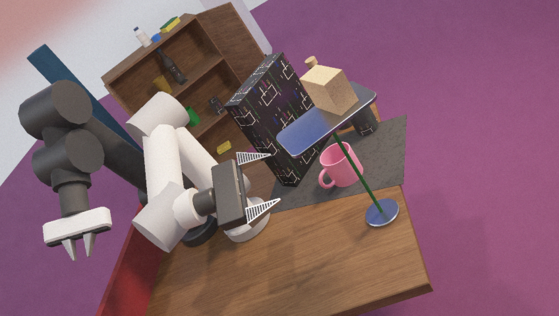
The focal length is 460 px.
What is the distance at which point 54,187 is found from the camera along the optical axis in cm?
98.2

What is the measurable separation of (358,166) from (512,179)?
87.3 centimetres

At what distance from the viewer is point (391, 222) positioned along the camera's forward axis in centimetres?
97.3

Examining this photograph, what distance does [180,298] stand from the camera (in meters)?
1.16

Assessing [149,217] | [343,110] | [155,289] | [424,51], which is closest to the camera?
[343,110]

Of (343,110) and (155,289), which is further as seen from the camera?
(155,289)

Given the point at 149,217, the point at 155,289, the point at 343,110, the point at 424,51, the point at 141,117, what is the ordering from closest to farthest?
1. the point at 343,110
2. the point at 149,217
3. the point at 141,117
4. the point at 155,289
5. the point at 424,51

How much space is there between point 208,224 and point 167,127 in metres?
0.35

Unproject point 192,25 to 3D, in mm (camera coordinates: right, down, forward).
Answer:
(-521, -799, 2765)

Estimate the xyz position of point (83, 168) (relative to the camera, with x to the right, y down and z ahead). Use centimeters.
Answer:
(-42.2, 2.3, 98.9)

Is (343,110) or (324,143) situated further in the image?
(324,143)

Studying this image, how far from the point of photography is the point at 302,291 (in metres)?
0.96

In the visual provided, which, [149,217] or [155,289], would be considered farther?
[155,289]

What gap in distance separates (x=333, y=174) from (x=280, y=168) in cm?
15.8

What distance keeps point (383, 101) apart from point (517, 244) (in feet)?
3.97

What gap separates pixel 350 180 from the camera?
1.13m

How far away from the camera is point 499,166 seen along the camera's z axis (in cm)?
177.6

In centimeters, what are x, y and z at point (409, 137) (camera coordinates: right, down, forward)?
(61.9, -9.6, 218.5)

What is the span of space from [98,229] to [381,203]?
610 millimetres

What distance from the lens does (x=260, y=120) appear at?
1151 millimetres

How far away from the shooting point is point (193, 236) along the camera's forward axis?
4.180 feet

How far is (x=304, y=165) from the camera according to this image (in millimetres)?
1266

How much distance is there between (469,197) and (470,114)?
1.645ft
